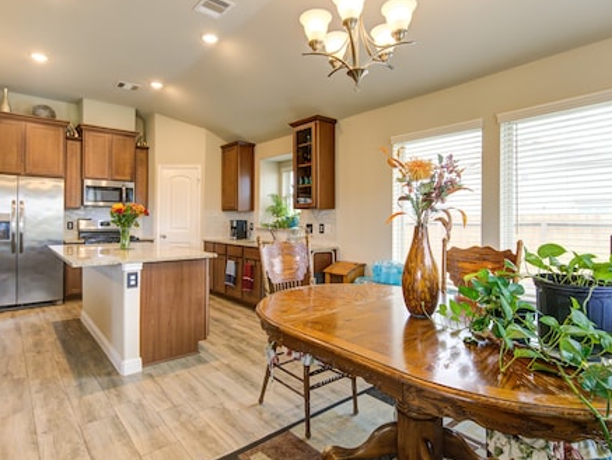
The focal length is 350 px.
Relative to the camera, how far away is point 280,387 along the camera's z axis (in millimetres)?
2539

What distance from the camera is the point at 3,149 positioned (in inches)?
168

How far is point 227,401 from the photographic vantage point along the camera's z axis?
7.68 feet

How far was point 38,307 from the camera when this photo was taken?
14.7 feet

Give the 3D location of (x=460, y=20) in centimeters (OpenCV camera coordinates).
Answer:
(111, -153, 257)

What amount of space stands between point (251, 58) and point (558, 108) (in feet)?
9.06

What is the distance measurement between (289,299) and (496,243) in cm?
207

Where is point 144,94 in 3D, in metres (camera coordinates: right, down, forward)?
(-2.34, -1.95, 4.89)

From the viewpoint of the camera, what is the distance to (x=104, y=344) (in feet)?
10.2

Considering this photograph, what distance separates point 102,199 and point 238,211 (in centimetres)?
208

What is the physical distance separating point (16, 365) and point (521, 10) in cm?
459

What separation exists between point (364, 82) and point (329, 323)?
286 cm

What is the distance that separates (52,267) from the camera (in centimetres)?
454

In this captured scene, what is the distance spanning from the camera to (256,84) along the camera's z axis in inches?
159

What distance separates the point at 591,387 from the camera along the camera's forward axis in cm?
86

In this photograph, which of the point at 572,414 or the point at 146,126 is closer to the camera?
the point at 572,414

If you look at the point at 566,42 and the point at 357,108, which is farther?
the point at 357,108

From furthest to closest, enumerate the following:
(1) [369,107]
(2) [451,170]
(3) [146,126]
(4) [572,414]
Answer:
1. (3) [146,126]
2. (1) [369,107]
3. (2) [451,170]
4. (4) [572,414]

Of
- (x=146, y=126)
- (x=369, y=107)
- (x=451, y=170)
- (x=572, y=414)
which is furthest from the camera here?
(x=146, y=126)

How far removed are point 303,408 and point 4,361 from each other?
253 cm

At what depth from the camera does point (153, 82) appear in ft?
14.6

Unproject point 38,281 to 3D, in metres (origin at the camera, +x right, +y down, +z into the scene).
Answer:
(-3.50, 0.66, 4.46)

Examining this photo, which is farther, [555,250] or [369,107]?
[369,107]
